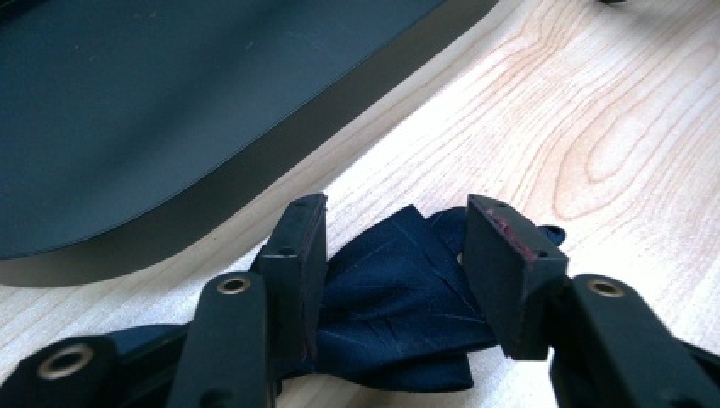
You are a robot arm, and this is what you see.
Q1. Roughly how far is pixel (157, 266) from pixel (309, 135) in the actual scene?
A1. Roughly 6.7 cm in a straight line.

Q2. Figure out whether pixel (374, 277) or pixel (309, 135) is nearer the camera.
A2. That's pixel (374, 277).

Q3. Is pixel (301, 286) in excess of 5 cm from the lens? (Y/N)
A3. Y

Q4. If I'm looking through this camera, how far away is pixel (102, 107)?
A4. Its depth is about 14.3 cm.

